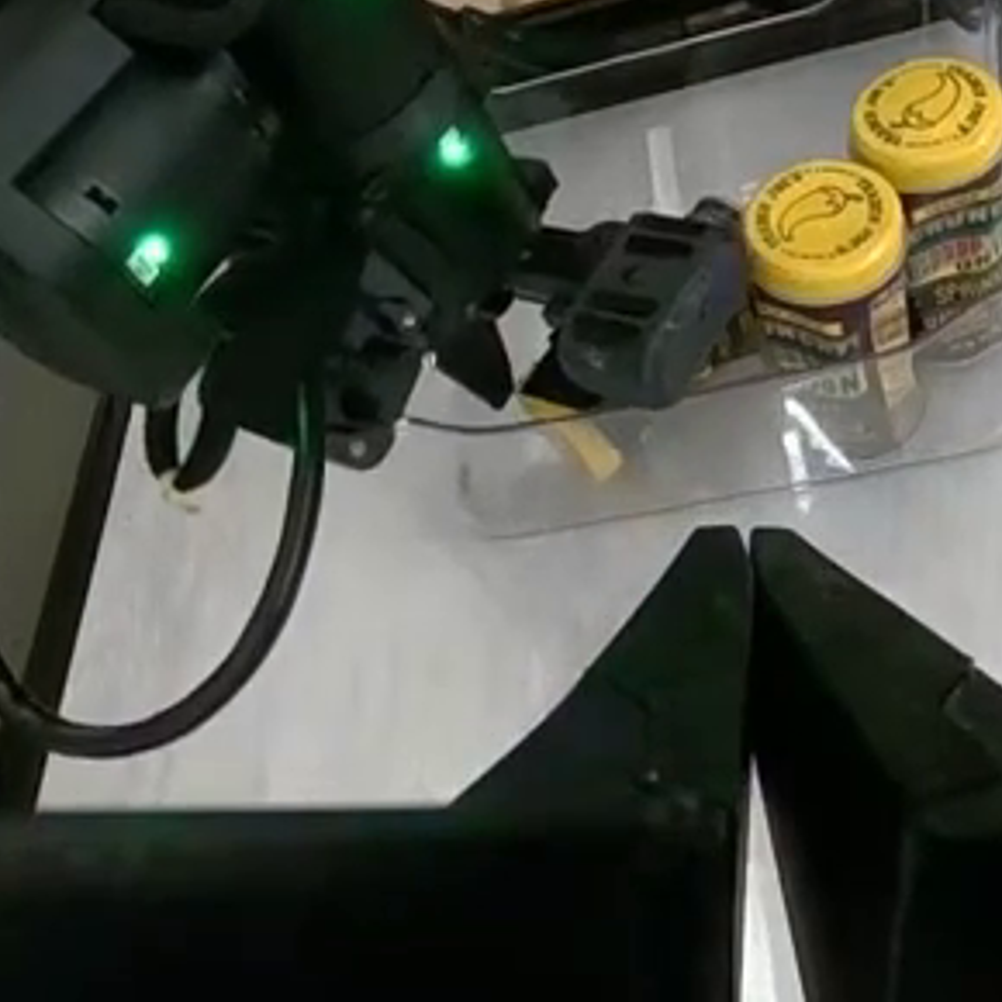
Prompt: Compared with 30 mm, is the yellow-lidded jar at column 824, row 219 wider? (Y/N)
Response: Y

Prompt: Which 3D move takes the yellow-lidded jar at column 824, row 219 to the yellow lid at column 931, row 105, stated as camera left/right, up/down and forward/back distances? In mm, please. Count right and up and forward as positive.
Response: (37, 39, 15)

